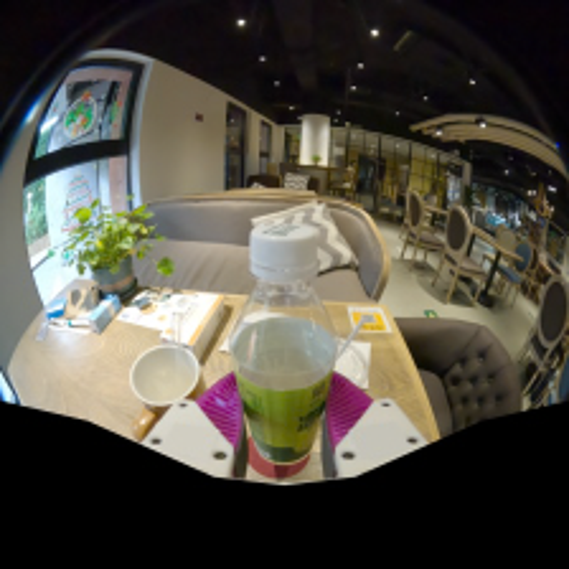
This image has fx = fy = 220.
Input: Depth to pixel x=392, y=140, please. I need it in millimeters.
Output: About 4698 mm.
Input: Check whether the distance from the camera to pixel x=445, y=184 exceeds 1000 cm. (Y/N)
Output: N.
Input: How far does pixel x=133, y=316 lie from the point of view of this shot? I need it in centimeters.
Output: About 46.3 cm.
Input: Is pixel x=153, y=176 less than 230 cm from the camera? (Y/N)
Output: Y.
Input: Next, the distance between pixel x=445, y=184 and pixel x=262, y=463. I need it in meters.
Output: About 7.451 m.
